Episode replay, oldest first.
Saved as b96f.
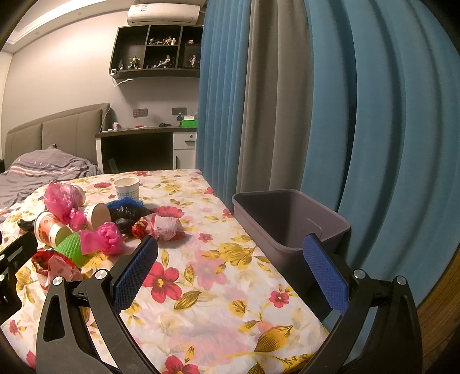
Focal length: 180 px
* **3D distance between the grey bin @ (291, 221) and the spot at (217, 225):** 27 centimeters
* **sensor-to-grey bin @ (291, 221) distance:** 54 centimeters
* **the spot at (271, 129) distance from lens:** 58 centimeters
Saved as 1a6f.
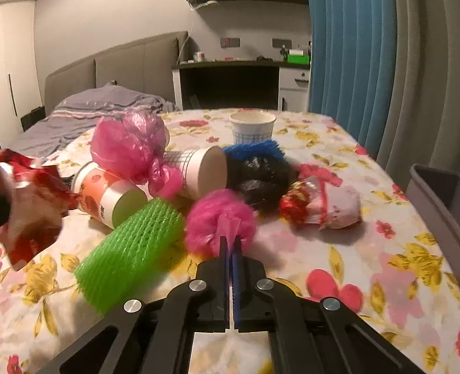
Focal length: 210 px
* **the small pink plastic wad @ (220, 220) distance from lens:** 14 centimeters
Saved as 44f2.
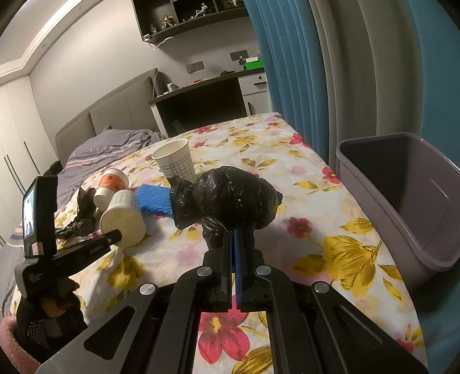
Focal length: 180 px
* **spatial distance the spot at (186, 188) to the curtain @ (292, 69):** 79 centimeters
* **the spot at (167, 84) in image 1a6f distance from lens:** 153 centimeters
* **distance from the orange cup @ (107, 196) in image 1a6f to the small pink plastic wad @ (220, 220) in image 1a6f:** 13 centimeters
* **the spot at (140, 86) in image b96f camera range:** 161 centimeters
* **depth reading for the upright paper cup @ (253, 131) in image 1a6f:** 29 centimeters
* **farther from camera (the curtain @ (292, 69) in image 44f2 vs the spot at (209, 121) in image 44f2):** the spot at (209, 121) in image 44f2
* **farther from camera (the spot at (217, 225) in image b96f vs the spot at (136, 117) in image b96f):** the spot at (136, 117) in image b96f
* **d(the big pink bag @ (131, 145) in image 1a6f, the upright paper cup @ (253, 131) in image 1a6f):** 16 centimeters
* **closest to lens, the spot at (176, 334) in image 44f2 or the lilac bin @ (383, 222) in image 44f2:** the spot at (176, 334) in image 44f2
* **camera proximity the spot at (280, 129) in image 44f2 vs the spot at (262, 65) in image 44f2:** the spot at (280, 129) in image 44f2
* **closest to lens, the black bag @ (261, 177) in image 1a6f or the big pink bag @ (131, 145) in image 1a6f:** the big pink bag
